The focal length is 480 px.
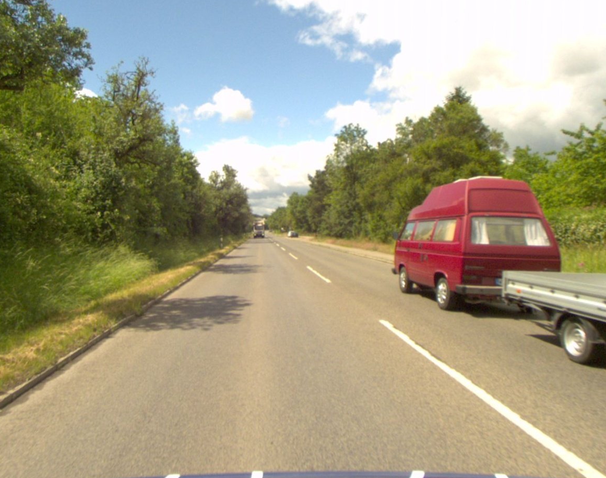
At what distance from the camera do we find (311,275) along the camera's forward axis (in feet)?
54.9

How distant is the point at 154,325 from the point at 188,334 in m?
1.28

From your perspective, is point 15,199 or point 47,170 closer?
point 15,199

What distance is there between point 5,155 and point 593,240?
13.7 meters

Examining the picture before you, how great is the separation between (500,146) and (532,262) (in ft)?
114

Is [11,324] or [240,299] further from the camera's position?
[240,299]

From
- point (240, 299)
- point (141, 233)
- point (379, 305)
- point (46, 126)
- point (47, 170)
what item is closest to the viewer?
point (379, 305)

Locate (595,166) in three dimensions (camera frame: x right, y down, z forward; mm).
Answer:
(12148, -3064, 21350)

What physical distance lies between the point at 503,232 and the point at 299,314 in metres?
3.97

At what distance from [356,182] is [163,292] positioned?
50.3 metres

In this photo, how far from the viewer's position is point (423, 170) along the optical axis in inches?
1357

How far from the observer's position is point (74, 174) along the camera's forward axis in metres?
18.4

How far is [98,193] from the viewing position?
713 inches

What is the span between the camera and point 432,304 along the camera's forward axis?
1081 centimetres

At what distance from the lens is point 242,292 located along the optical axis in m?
12.6

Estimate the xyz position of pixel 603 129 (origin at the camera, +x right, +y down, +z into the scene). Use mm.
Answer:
(12283, -4571, 21028)

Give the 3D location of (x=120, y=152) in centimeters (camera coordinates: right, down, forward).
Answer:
(-753, -352, 1874)

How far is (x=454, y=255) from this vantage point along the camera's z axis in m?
8.66

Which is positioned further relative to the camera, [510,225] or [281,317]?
[281,317]

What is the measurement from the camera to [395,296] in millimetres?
11926

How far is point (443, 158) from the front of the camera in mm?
34519

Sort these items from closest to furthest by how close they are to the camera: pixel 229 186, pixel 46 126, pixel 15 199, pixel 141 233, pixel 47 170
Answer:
1. pixel 15 199
2. pixel 47 170
3. pixel 46 126
4. pixel 141 233
5. pixel 229 186

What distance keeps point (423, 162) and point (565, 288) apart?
2866cm
